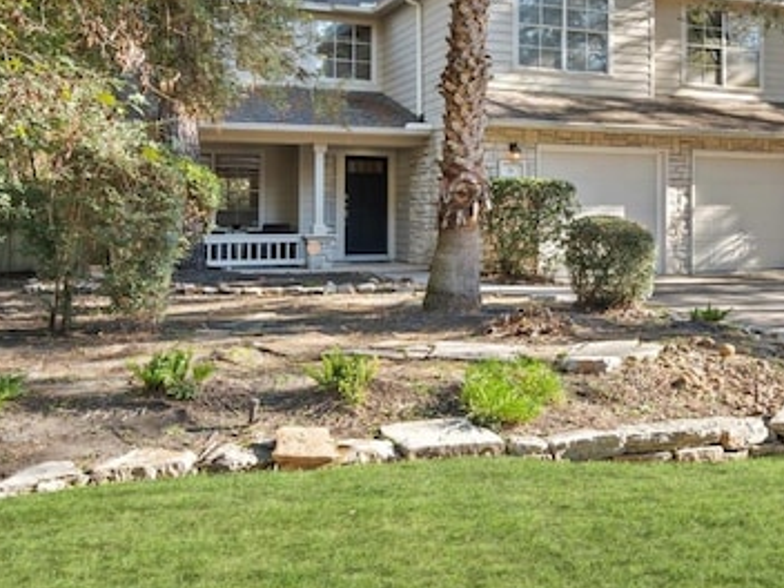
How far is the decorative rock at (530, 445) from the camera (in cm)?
539.5
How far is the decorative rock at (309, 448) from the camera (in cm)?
512.9
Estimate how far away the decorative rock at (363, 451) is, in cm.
526.6
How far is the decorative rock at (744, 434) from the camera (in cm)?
562.1
